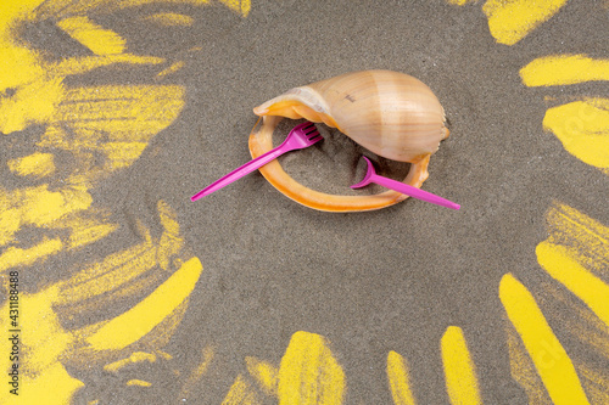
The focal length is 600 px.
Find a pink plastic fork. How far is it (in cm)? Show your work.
Pixel: (288, 145)
Opposite edges: (191, 200), (316, 129)
Size in pixels = sqrt((316 - 191)^2 + (200 - 129)^2) = 144 px
True size ≈ 15.8 cm
Distance from the camera = focal length * true size / size in pixels = 600 * 15.8 / 144 = 65.8 cm
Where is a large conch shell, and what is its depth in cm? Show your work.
Pixel: (364, 122)
Opposite edges: (250, 146), (442, 114)
Size in pixels = sqrt((442 - 250)^2 + (146 - 114)^2) = 195 px
True size ≈ 19.9 cm
Distance from the camera = focal length * true size / size in pixels = 600 * 19.9 / 195 = 61.2 cm
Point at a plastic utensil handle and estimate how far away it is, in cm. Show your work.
Pixel: (239, 173)
Opposite edges: (190, 200), (283, 150)
Size in pixels = sqrt((283 - 190)^2 + (200 - 150)^2) = 106 px
True size ≈ 11.5 cm
Distance from the camera = focal length * true size / size in pixels = 600 * 11.5 / 106 = 65.1 cm
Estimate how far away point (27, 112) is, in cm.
68.7
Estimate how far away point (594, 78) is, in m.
0.66
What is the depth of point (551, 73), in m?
0.67
